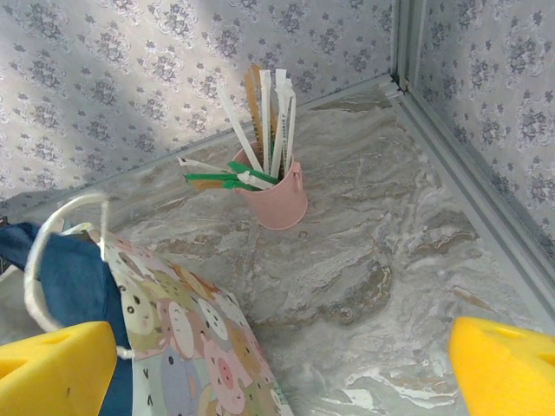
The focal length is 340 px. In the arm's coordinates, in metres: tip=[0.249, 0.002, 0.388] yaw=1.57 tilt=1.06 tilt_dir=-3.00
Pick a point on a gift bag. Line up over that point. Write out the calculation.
Gift bag: pixel (199, 363)
Spot straight below the gripper: (364, 411)
Gap right in the image ≈ -0.105 m
Gap up in the image ≈ 0.024 m
Image right, in the arm's axes = (cos(yaw), sin(yaw)) = (cos(1.57), sin(1.57)) = (0.001, 1.000)
Image up, in the arm's axes = (-sin(yaw), cos(yaw)) = (-1.000, 0.001)
Move = gap right × image right + gap up × image up = -0.105 × (0.001, 1.000) + 0.024 × (-1.000, 0.001) = (-0.024, -0.105) m
New position = tip + move = (0.249, 0.002) + (-0.024, -0.105) = (0.225, -0.103) m
Distance to move = √((-0.024)² + (-0.105)²) = 0.108 m
Lined up before the move (within 0.02 m)? 0.108 ≥ 0.02, so no
